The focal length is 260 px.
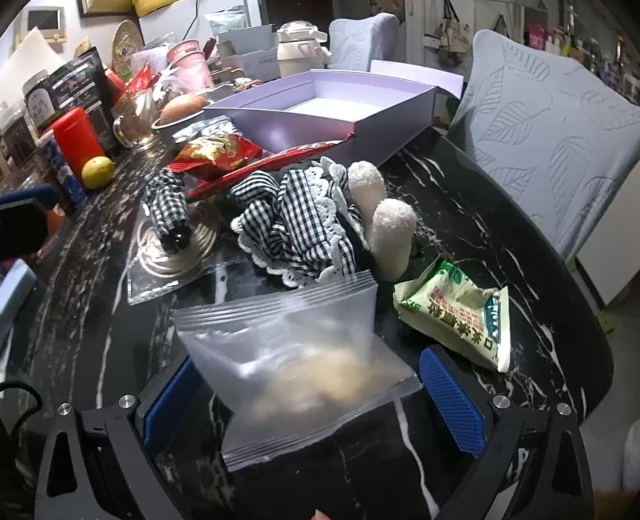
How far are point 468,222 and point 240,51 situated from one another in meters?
0.76

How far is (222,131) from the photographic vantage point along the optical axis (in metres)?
0.20

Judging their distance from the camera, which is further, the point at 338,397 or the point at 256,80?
the point at 256,80

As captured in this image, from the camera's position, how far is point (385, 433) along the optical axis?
9.7cm

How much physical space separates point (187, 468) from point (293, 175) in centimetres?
16.4

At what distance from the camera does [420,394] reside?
0.350ft

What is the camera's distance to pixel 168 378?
0.07 metres

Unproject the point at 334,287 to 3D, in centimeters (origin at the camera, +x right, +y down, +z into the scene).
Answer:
(0.6, 1.2, 11.2)

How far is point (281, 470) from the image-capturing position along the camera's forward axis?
8.8 cm

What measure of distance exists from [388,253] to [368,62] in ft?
1.98

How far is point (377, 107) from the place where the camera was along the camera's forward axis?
1.136 feet

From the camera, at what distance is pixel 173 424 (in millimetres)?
66

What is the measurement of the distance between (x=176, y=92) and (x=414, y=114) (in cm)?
45.7

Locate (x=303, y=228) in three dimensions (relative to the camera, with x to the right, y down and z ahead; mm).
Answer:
(-8, -15, 123)

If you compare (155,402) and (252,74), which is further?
(252,74)

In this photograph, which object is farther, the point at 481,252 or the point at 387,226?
the point at 481,252

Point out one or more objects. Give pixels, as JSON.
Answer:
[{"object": "clear zip bag", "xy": [298, 356]}]

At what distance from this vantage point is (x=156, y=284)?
0.15m
